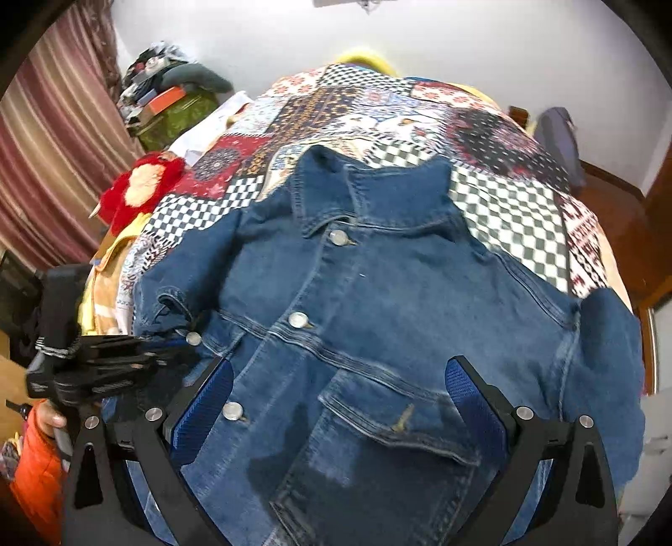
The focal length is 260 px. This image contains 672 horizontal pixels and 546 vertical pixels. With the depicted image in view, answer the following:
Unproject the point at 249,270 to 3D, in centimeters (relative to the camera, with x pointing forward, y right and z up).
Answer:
(28.4, -10.3, 1.5)

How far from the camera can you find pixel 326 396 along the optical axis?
7.26 inches

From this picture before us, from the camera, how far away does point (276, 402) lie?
18.0 cm

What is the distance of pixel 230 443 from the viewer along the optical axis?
14.8 centimetres

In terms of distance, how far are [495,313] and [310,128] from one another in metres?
0.469

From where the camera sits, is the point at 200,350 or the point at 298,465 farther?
the point at 200,350

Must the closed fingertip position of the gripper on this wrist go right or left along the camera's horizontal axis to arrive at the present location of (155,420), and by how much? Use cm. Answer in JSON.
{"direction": "left", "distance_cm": 6.0}

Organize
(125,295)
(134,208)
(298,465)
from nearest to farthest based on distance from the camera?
(298,465), (125,295), (134,208)

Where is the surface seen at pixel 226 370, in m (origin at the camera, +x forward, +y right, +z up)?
(0.101, -0.049, -0.038)

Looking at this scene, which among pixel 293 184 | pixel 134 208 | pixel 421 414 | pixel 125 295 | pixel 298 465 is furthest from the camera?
pixel 134 208

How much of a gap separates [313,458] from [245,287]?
0.621 ft

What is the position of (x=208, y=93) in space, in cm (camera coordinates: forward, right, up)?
(123.7, -88.8, 129.3)

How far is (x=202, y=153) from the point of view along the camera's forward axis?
0.669 m

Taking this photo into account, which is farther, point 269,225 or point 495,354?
point 269,225

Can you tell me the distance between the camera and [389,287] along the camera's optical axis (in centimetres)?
24.2

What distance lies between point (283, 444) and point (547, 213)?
0.373 metres

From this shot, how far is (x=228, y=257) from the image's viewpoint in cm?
30.0

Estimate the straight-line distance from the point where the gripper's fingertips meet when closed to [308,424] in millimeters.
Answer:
82

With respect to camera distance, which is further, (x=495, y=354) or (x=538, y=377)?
(x=495, y=354)

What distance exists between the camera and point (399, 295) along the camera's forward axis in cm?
23.6

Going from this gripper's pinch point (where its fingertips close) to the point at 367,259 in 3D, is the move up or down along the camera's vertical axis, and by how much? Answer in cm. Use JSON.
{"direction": "up", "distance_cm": 6.1}

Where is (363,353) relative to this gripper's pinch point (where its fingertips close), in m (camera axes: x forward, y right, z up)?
(0.080, 0.019, -0.022)

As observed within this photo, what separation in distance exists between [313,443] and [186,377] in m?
0.143

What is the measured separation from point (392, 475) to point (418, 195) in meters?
0.252

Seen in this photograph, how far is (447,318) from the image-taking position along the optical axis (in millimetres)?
216

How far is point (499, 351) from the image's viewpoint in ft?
0.618

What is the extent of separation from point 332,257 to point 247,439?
18.9 centimetres
